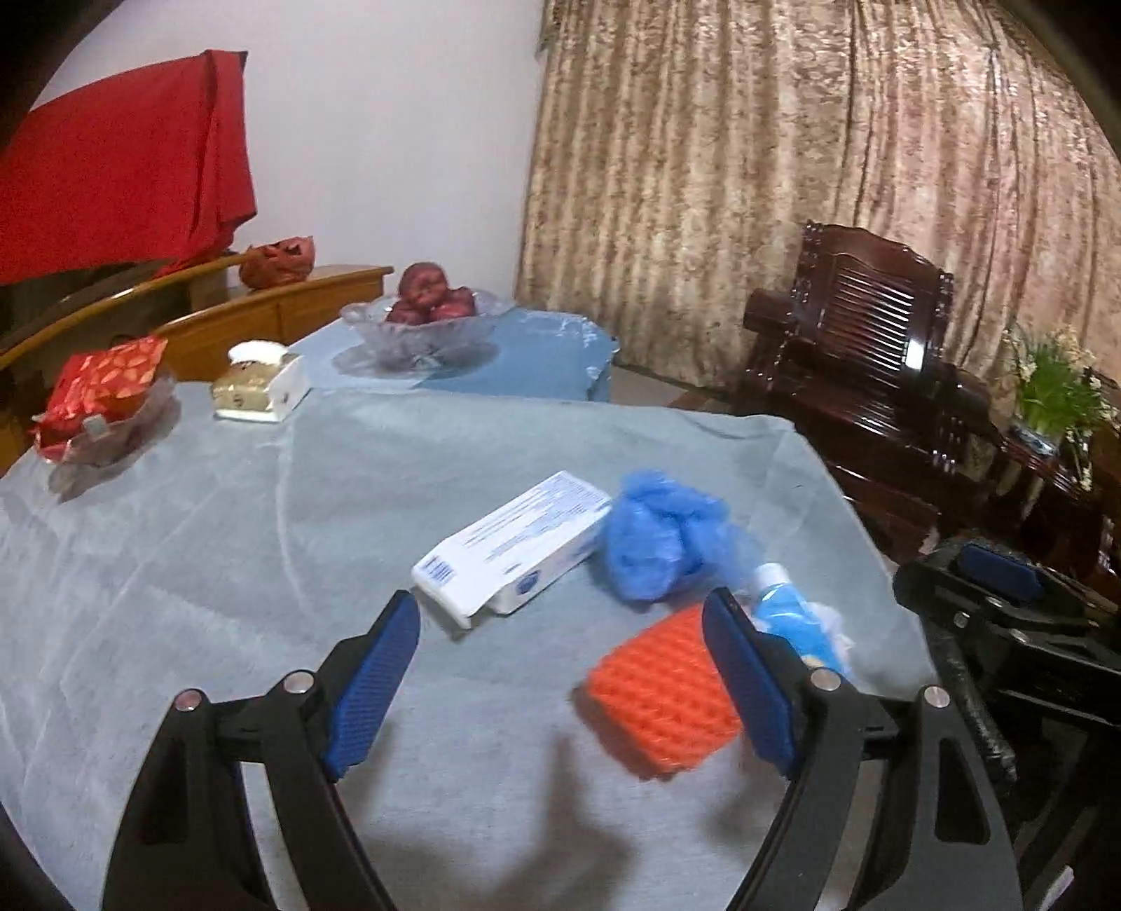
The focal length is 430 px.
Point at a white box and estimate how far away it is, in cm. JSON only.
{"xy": [512, 554], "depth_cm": 24.1}
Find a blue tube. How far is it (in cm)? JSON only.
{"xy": [792, 617], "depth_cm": 21.2}
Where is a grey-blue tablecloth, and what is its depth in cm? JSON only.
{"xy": [211, 533], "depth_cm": 26.1}
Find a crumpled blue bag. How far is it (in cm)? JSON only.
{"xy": [659, 540], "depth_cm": 24.8}
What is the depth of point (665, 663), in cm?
18.2
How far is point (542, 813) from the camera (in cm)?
14.8
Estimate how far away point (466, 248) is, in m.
1.951
